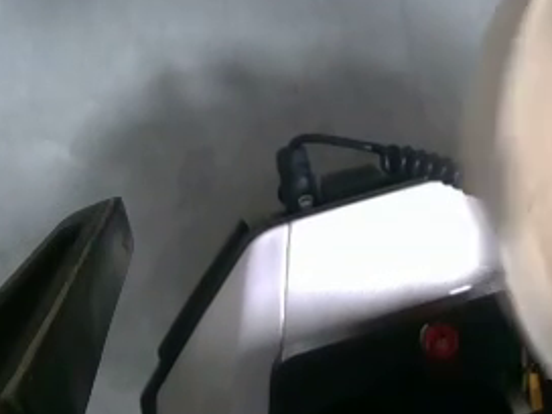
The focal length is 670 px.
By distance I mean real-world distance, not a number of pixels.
measured distance the point at (238, 244) to the point at (5, 128) = 30.9 cm
the point at (136, 189) camera range = 67.5 cm
the point at (5, 128) depth beyond the point at (238, 244) = 18.3 cm
the point at (224, 159) range from camera = 68.3 cm
the point at (404, 307) to the point at (400, 94) straight line = 29.1 cm
camera-to-point at (404, 307) distance = 48.1 cm
range to the point at (19, 94) = 64.7 cm
